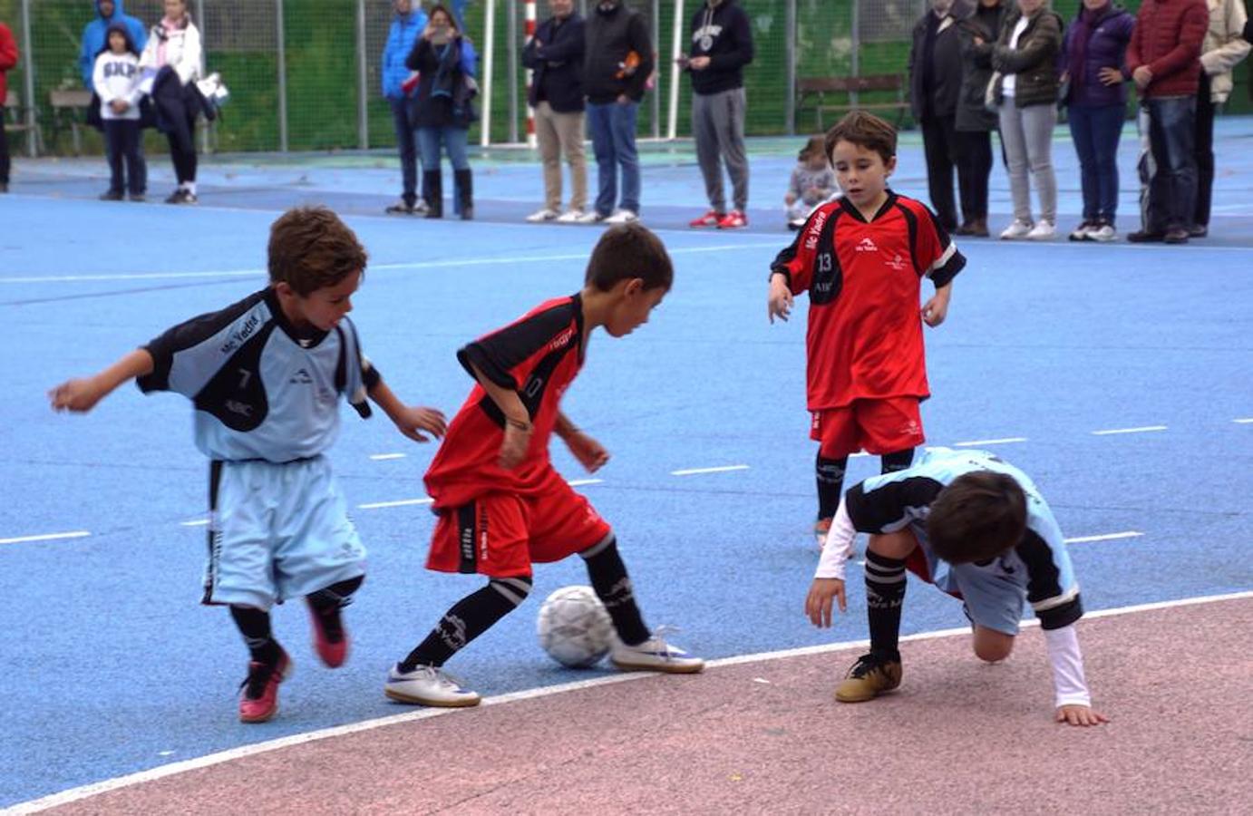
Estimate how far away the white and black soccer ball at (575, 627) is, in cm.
552.7
